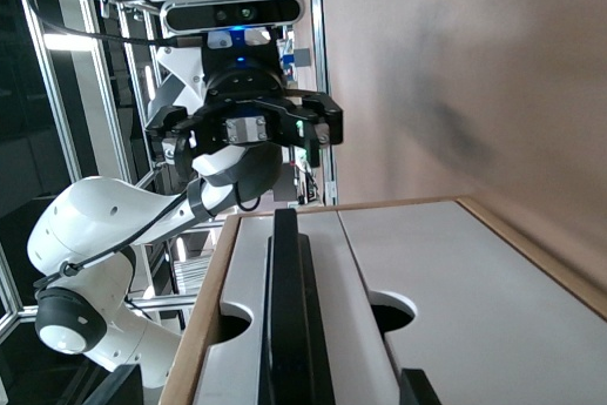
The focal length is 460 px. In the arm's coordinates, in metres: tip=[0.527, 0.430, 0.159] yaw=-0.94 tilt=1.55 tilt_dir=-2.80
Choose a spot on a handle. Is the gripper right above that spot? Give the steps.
Handle: at (292, 341)
Going straight down, the gripper lands at: (274, 378)
Offset right in the image ≈ -0.013 m, after correcting for the viewing angle (in raw pixels, the point is right of the landing spot)
Offset up in the image ≈ 0.007 m
Image right, in the arm's axes = (cos(yaw), sin(yaw)) = (cos(-0.94), sin(-0.94)) = (0.590, -0.808)
Image up, in the arm's axes = (-sin(yaw), cos(yaw)) = (0.808, 0.590)
Move = offset right · image right + offset up · image up = -0.013 · (0.590, -0.808) + 0.007 · (0.808, 0.590) = (-0.002, 0.015) m
Goal = tip + move = (0.527, 0.430) + (-0.002, 0.015) = (0.525, 0.445) m
Length of the move = √((-0.002)² + 0.015²) = 0.015 m
Lined up (within 0.02 m)? 0.015 < 0.02, so yes
